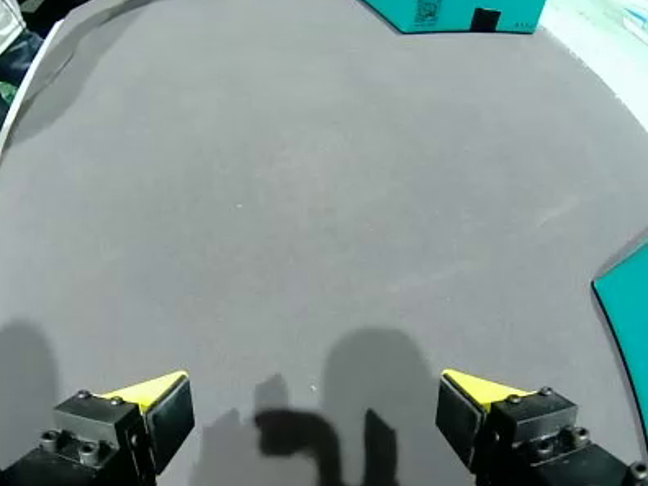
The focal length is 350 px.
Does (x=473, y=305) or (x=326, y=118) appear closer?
(x=473, y=305)

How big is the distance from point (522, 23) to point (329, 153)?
47.5 centimetres

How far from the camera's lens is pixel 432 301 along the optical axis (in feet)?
0.806

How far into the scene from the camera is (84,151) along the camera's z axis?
0.322m

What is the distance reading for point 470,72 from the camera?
1.261 ft

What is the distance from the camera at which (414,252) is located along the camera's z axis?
26.4cm

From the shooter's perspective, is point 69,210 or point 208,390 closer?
point 208,390

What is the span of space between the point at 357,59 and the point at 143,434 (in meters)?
0.428

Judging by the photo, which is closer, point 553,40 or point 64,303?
point 64,303

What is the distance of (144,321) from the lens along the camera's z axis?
23.6 cm

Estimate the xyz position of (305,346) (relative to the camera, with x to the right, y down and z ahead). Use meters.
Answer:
(-0.013, 0.071, 0.231)

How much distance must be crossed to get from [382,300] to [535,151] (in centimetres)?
25.1

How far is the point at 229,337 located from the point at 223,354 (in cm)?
1.3

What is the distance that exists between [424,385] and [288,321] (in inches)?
4.16

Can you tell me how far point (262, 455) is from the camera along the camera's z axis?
19.5 cm

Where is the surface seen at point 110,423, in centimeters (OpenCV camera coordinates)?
(-4.9, 4.1, 6.1)

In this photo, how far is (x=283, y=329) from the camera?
23.6 centimetres

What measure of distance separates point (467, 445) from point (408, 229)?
20.3 cm

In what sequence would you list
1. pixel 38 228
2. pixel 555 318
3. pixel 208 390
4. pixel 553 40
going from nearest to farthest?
pixel 208 390, pixel 555 318, pixel 38 228, pixel 553 40

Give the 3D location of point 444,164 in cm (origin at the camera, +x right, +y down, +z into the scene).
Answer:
(11.3, -7.4, 30.7)

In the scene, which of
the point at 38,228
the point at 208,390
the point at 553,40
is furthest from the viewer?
the point at 553,40

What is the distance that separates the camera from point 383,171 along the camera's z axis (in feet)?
0.989

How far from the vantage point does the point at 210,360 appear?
22.4cm
